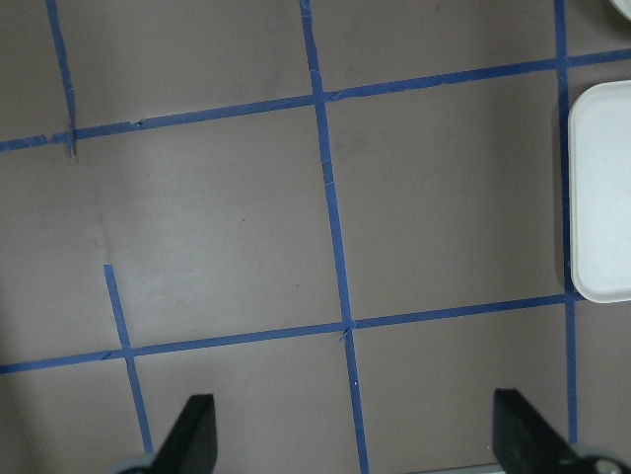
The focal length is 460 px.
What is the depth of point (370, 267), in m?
0.489
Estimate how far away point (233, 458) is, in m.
0.539
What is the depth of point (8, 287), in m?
0.499
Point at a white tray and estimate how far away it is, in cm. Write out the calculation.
Position in the image: (601, 113)
Opposite edges: (599, 84), (599, 301)
Size in the image = 301 - 84 = 217 px
Real size ~ 22.4 cm
Depth = focal length * real size / size in the image = 460 * 22.4 / 217 = 47.5 cm
